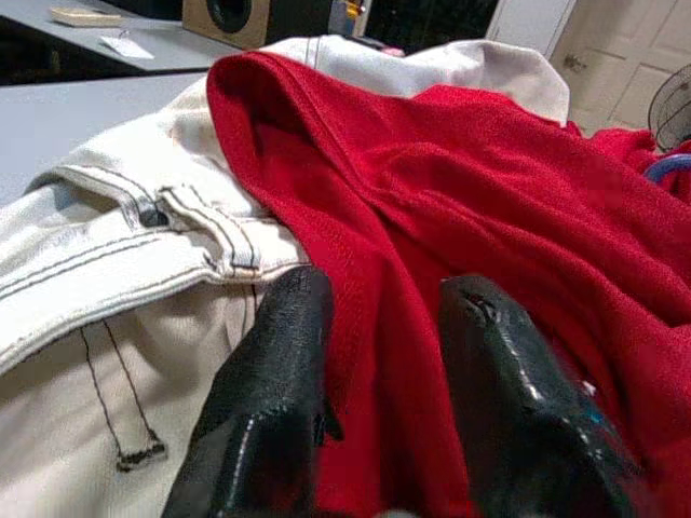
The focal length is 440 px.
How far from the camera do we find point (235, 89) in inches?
6.86

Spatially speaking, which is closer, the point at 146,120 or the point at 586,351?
the point at 586,351

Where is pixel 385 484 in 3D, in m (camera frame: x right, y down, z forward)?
(0.009, 0.056, 0.108)

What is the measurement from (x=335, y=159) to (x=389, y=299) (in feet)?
0.211

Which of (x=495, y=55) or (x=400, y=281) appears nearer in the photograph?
(x=400, y=281)

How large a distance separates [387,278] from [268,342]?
0.065 m

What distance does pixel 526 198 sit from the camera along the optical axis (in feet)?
0.508

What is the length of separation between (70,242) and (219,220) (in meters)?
0.044

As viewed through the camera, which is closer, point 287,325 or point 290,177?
point 287,325

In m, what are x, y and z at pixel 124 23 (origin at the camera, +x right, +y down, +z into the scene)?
(-0.419, -0.437, 0.805)

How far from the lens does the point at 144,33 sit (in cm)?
77.6

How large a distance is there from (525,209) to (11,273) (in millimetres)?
160

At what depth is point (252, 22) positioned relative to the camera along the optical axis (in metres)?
0.849

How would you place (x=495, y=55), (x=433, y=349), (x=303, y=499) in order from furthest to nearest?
(x=495, y=55)
(x=433, y=349)
(x=303, y=499)

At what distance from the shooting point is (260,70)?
0.549ft

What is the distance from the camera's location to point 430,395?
10.7 cm

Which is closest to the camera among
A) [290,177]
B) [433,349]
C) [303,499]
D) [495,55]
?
[303,499]

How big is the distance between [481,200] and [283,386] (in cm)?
11.9

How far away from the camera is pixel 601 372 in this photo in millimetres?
120

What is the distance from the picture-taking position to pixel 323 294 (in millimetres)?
88

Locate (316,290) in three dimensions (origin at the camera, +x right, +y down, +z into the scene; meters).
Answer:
(-0.007, 0.006, 0.087)

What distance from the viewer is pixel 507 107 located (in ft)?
0.682
